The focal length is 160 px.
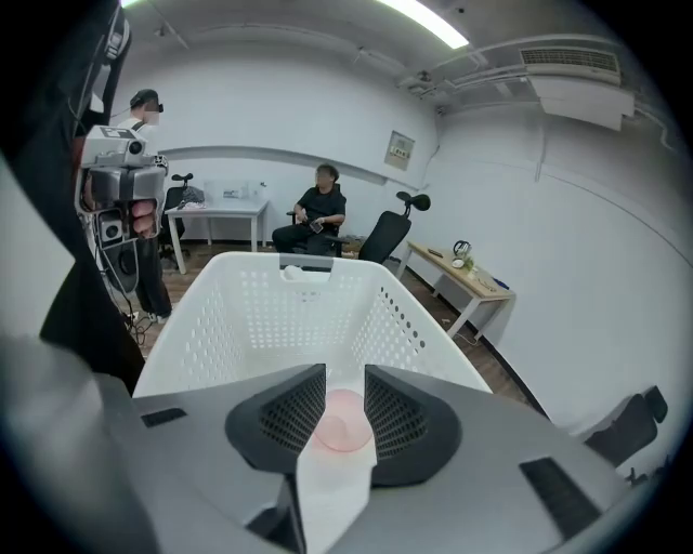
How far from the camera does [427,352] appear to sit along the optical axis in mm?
157

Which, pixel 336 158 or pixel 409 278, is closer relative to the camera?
pixel 336 158

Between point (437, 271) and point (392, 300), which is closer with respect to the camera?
point (392, 300)

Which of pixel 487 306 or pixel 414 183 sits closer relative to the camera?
pixel 487 306

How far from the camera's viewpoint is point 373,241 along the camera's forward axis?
4.663 feet

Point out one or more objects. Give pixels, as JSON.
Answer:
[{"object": "pink cup", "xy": [343, 422]}, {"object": "basket", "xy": [272, 314]}]

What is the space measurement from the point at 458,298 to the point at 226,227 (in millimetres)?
3665

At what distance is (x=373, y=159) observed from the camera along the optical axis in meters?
2.136

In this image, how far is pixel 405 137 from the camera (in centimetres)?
201.7

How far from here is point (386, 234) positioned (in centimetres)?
128.8

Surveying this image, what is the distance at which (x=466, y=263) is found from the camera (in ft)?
4.689

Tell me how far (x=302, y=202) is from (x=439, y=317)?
7.728ft

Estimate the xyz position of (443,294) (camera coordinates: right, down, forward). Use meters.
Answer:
(1.646, 0.222, 2.451)

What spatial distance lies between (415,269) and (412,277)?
184 millimetres

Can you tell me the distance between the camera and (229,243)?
2190 mm

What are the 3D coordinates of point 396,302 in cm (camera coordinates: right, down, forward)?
(7.1, 2.8, 21.2)

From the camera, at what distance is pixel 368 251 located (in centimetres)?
142.5

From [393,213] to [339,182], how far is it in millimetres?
1429
